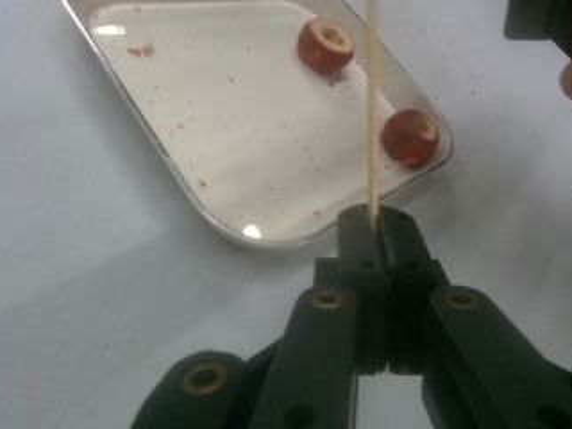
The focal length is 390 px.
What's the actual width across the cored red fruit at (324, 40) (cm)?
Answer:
3.0 centimeters
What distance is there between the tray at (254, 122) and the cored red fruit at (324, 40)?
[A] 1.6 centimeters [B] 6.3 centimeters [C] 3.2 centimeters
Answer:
[B] 6.3 centimeters
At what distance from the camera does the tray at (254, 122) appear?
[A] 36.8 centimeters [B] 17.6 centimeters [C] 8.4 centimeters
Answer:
[B] 17.6 centimeters
